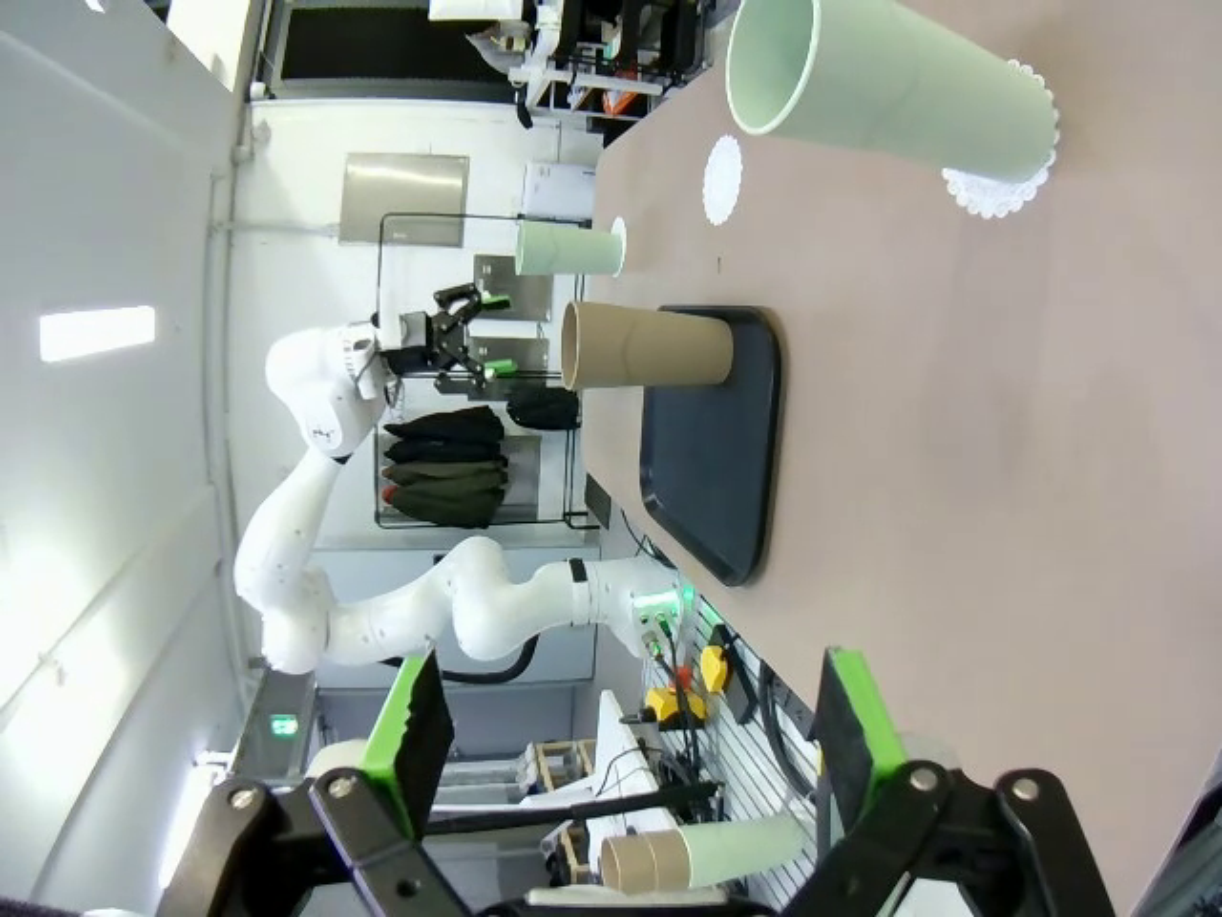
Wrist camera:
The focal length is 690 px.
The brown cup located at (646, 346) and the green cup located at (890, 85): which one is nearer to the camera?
The green cup

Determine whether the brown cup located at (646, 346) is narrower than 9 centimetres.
Yes

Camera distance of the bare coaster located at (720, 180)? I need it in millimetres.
675 millimetres

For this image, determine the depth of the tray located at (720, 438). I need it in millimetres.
694 millimetres

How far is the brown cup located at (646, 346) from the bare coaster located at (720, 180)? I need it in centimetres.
21.4 centimetres

